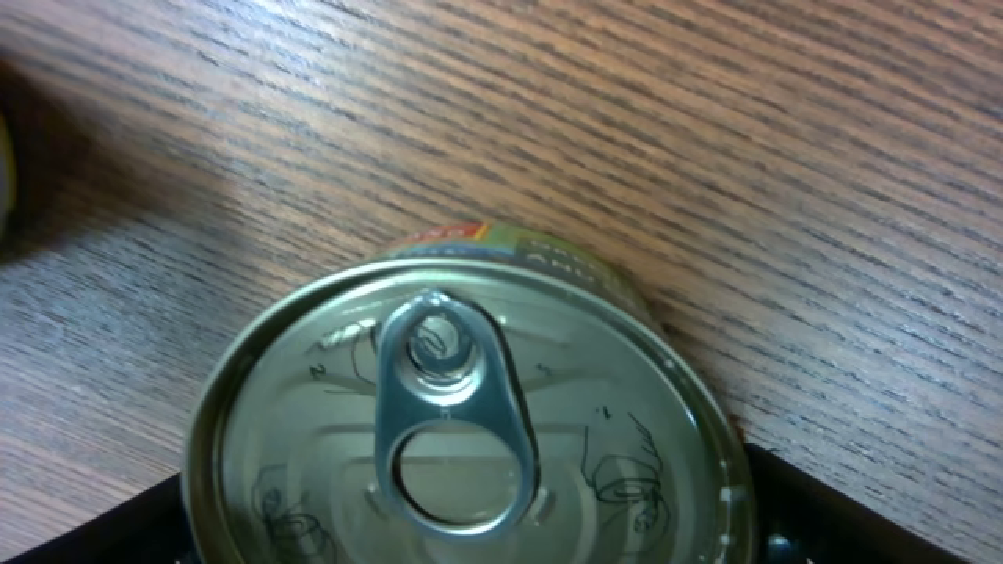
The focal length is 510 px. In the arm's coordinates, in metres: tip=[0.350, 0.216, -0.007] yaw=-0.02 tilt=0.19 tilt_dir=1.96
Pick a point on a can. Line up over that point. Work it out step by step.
Can: pixel (458, 414)
Where the gripper would land: (495, 467)
Gap right in the picture ≈ -0.003 m
Gap up in the picture ≈ 0.020 m
Picture right, in the arm's axes = (cos(yaw), sin(yaw)) = (cos(-0.02), sin(-0.02)) = (1.000, -0.020)
Picture up, in the arm's axes = (-sin(yaw), cos(yaw)) = (0.020, 1.000)
Move = gap right * picture right + gap up * picture up = -0.003 * (1.000, -0.020) + 0.020 * (0.020, 1.000) = (-0.003, 0.020) m
Goal = tip + move = (0.350, 0.216) + (-0.003, 0.020) = (0.347, 0.236) m
Distance to move = sqrt((-0.003)^2 + 0.020^2) = 0.02022 m
Lined up before moving (within 0.02 m)? 0.02022 >= 0.02, so no
